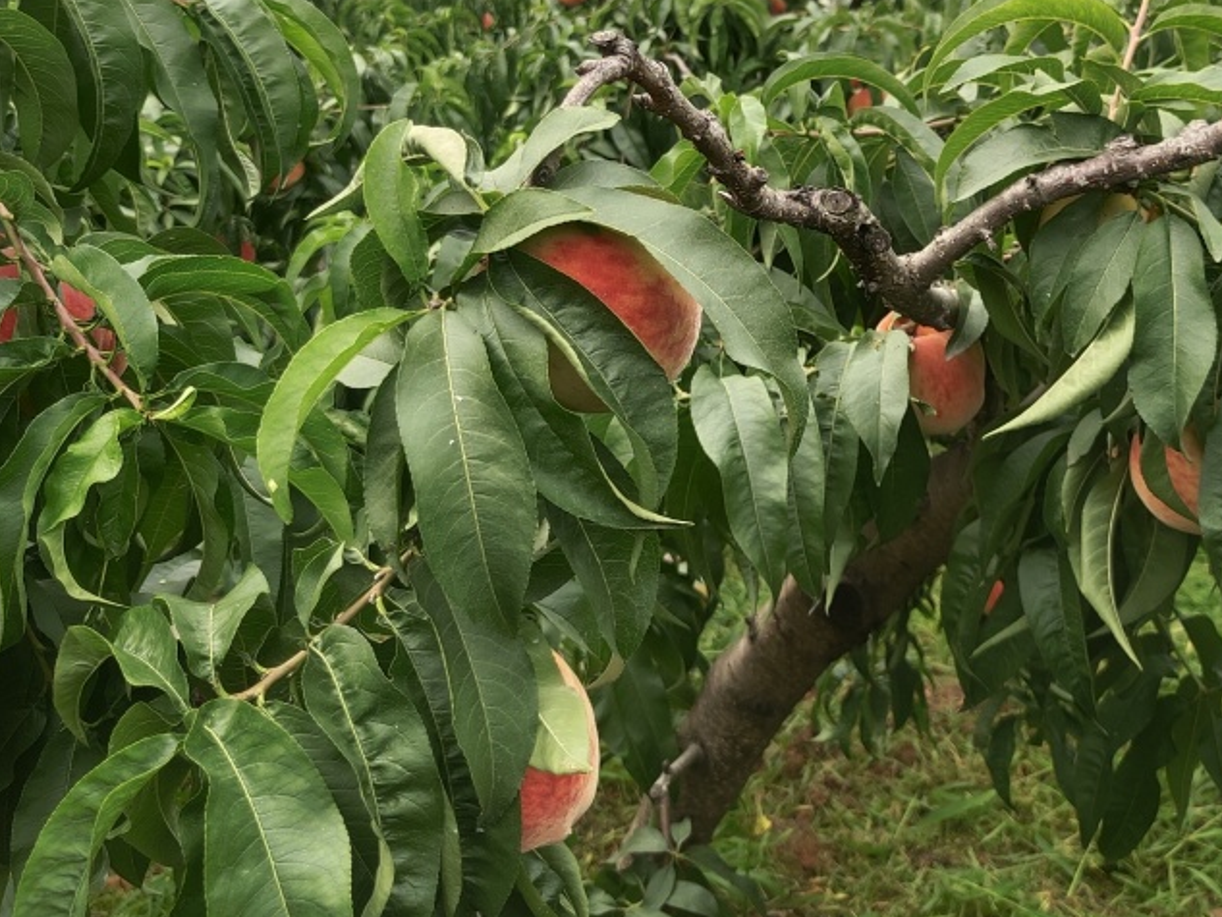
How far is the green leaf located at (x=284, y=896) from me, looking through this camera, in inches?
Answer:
Roughly 21.8 inches.
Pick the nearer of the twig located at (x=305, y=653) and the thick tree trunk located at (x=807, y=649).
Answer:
It looks like the twig is nearer.
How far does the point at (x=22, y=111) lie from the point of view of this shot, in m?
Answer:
Approximately 0.770 meters.
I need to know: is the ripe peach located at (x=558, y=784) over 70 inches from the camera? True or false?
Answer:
False
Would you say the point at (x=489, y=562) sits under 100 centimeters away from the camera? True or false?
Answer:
True
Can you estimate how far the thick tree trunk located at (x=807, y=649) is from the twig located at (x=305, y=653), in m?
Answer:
I'd say 0.587 meters.
